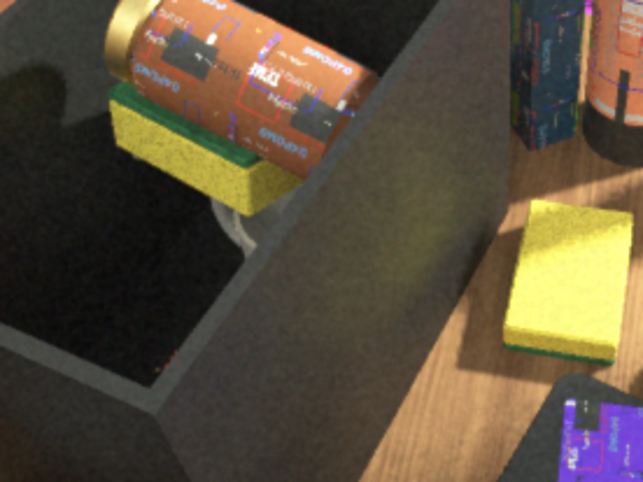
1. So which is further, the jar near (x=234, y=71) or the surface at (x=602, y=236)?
surface at (x=602, y=236)
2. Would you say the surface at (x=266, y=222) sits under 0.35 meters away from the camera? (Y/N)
N
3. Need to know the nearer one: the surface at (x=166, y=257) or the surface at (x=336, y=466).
surface at (x=336, y=466)
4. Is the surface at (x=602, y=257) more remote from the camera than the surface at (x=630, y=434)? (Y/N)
Y
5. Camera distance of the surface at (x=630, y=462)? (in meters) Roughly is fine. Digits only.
0.43
